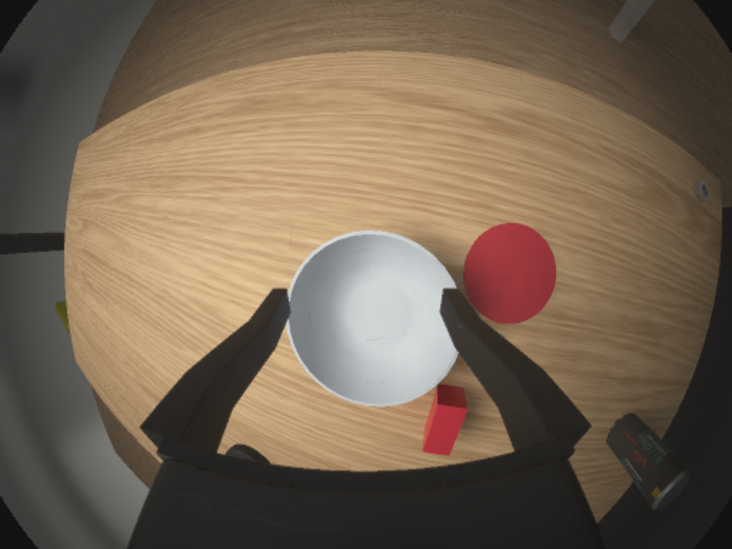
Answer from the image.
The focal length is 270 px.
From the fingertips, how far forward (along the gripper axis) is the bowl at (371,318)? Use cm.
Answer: 9.4 cm forward.
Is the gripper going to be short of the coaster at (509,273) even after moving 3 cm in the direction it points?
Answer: Yes.
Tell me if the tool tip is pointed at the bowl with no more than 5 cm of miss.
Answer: No.
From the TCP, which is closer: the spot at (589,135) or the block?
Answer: It's the block.
